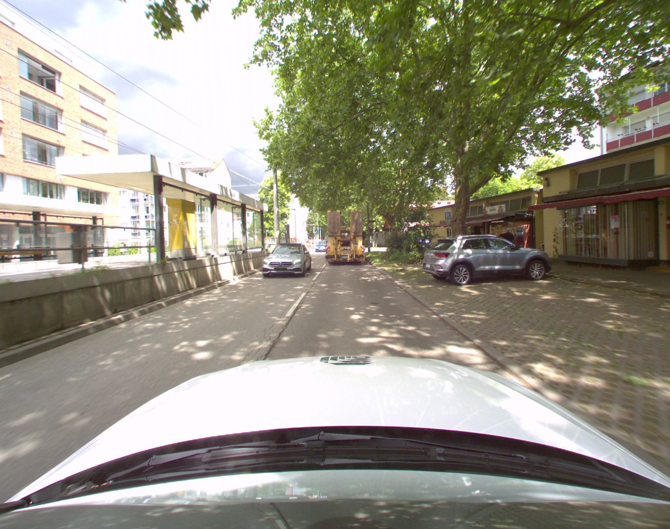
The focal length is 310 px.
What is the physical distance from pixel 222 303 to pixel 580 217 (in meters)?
13.5

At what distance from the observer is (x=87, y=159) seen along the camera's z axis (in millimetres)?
7498

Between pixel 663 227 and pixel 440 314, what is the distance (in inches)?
369

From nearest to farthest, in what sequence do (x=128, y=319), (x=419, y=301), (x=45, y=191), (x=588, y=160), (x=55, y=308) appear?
(x=55, y=308) < (x=128, y=319) < (x=419, y=301) < (x=588, y=160) < (x=45, y=191)

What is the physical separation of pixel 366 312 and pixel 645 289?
6628 millimetres

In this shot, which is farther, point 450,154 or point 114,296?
point 114,296

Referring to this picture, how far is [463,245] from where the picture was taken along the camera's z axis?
9870 millimetres

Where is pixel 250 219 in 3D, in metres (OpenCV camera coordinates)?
(-4.47, -2.35, 16.11)

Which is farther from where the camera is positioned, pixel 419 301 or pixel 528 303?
pixel 419 301

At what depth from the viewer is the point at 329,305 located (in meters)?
7.66

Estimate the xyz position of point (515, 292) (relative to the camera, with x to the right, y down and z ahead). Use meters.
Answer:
(4.82, 0.72, 8.23)

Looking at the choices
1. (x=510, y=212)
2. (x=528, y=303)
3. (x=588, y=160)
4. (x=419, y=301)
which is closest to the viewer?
(x=528, y=303)

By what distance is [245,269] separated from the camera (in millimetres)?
15001

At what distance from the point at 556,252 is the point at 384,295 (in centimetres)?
1013

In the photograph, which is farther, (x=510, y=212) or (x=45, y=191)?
(x=45, y=191)

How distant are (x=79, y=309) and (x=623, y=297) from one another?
11100 millimetres

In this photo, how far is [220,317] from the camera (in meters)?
6.55

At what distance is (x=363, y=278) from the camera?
12.9 metres

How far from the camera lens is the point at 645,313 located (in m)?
5.58

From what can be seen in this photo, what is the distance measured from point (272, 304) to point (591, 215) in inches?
479

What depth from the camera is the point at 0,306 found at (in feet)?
14.2

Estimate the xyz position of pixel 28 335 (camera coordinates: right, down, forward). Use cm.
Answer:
(-452, 101, 472)

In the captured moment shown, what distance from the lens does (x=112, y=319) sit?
6.00 metres
